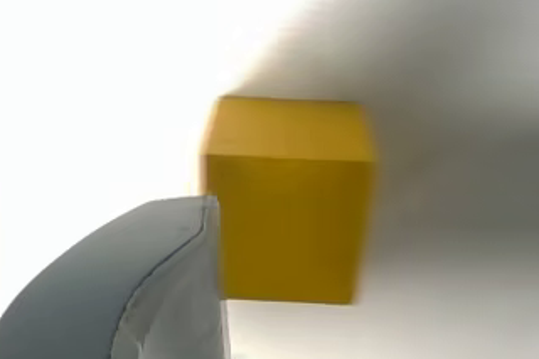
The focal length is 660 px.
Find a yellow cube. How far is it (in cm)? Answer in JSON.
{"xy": [290, 201], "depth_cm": 15.3}
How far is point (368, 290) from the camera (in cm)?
21.4
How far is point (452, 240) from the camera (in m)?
0.20
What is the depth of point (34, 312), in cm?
9.1
